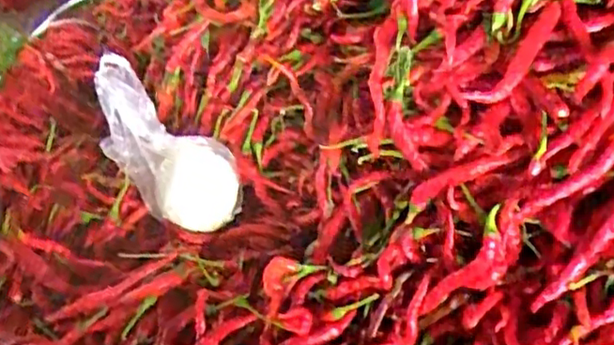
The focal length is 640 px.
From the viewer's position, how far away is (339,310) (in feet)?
1.837

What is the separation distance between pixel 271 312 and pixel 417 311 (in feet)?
0.457

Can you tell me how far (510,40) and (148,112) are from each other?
0.402 metres

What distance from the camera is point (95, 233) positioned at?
2.367 ft

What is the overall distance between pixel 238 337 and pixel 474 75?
0.310m

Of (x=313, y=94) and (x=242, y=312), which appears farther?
(x=313, y=94)

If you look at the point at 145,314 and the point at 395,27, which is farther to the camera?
the point at 145,314

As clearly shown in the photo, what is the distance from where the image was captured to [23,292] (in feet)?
2.200

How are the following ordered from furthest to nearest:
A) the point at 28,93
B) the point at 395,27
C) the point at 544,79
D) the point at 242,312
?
the point at 28,93 > the point at 242,312 > the point at 395,27 > the point at 544,79

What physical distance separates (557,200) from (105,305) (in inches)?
16.99

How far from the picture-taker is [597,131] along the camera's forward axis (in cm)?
41.6

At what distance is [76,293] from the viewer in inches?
25.82

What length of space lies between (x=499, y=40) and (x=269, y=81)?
12.21 inches

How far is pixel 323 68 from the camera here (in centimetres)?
69.2

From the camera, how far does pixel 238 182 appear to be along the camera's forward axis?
0.703m

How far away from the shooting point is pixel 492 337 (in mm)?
496

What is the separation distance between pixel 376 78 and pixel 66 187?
420 millimetres

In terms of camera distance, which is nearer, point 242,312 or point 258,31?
point 242,312

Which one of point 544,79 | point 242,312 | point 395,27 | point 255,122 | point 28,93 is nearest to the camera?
point 544,79

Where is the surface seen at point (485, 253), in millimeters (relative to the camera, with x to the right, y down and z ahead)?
(132, 60, 477)

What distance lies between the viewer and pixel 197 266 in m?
0.640

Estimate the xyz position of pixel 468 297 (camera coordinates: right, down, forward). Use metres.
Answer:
(0.129, 0.100, 0.515)

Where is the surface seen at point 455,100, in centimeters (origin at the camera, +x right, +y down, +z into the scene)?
(11.9, -5.8, 51.5)
